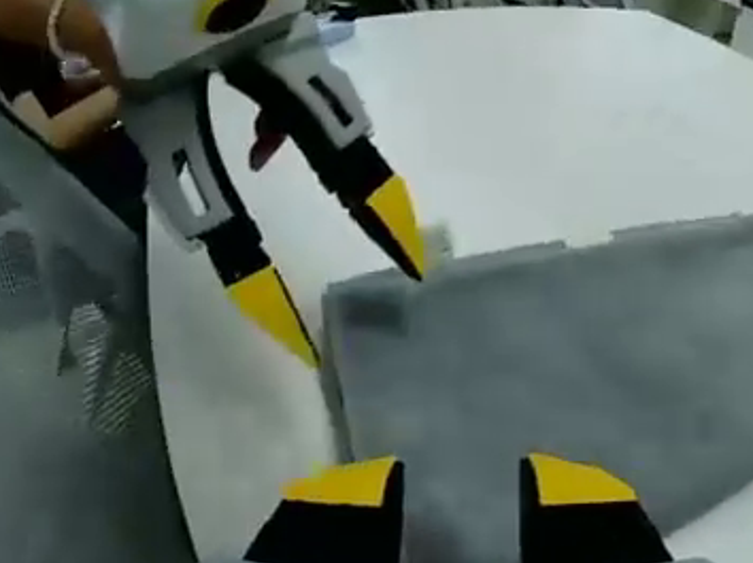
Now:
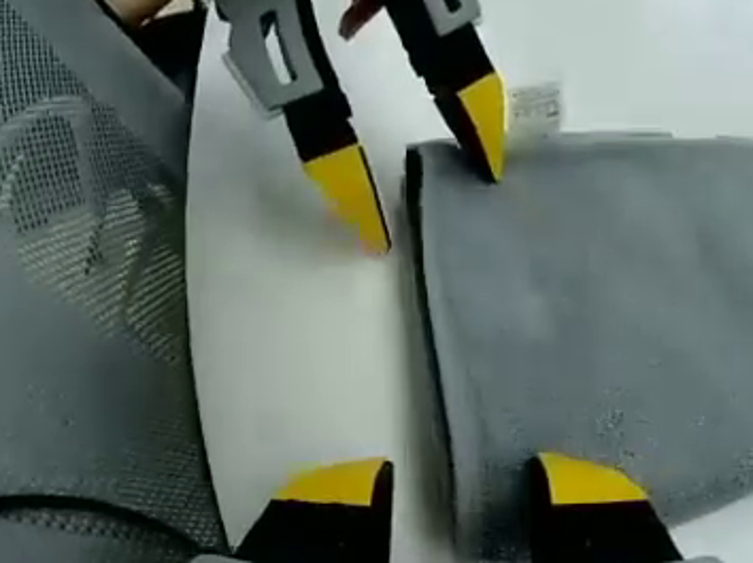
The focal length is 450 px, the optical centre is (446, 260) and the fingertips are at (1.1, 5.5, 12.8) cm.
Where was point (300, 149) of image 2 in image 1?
[222, 275]
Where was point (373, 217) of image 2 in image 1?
[297, 333]
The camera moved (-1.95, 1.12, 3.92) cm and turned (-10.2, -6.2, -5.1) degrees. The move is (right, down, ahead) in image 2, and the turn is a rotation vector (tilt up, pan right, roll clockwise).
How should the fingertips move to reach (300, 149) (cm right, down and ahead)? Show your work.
Same point in image 1: (222, 275)
Lens distortion: too large to triangulate
Depth by eye ≈ 15.5 cm
Right of the camera ≈ -5.3 cm
Down from the camera ≈ -4.1 cm
From the fingertips = (right, down, depth) - fingertips = (-5.3, -4.1, 15.5) - (1.1, 5.5, 12.8) = (-6.4, -9.6, 2.7) cm
Between the fingers? no
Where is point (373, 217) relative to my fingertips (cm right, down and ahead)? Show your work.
Same point in image 1: (297, 333)
Lens distortion: too large to triangulate
Depth by eye ≈ 17.6 cm
Right of the camera = (x - centre x) * depth / focal length = (373 - 446) * 17.6 / 450 = -2.9 cm
Down from the camera = (y - centre y) * depth / focal length = (217 - 260) * 17.6 / 450 = -1.7 cm
From the fingertips = (right, down, depth) - fingertips = (-2.9, -1.7, 17.6) - (1.1, 5.5, 12.8) = (-4.0, -7.2, 4.8) cm
Between the fingers? no
